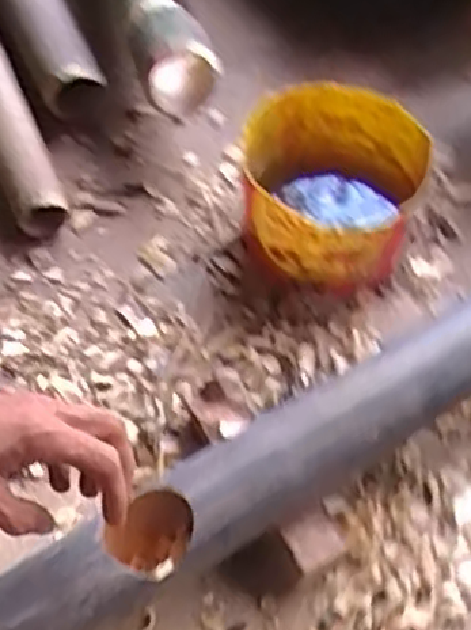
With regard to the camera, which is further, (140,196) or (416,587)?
(140,196)

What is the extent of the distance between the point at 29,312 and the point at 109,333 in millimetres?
71

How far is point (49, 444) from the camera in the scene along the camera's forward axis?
0.443 metres

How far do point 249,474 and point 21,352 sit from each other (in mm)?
243

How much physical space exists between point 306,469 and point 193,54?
407mm

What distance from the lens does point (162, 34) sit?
2.494 ft

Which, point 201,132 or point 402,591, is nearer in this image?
point 402,591

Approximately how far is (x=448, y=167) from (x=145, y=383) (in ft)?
1.188

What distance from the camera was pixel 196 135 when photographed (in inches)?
33.21

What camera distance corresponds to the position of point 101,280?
73.6 cm

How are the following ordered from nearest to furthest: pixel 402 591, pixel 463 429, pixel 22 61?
pixel 402 591 < pixel 463 429 < pixel 22 61

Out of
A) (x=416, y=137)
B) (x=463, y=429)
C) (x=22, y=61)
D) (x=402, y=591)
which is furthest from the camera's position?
(x=22, y=61)

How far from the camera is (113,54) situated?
863 millimetres

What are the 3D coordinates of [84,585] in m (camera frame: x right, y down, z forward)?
(-0.090, 0.161, 0.498)

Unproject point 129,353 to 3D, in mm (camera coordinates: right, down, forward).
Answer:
(-84, 32, 687)

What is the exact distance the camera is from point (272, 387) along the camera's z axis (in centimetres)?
66.0

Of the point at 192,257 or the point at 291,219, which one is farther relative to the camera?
the point at 192,257

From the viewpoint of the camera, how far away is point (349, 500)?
0.611m

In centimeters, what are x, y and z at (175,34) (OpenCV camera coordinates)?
(-5.0, -23.6, 76.4)

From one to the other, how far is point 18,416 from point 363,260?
1.068 feet

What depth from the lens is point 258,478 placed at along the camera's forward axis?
0.539m

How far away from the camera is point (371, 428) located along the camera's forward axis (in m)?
0.554

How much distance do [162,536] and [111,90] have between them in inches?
18.64
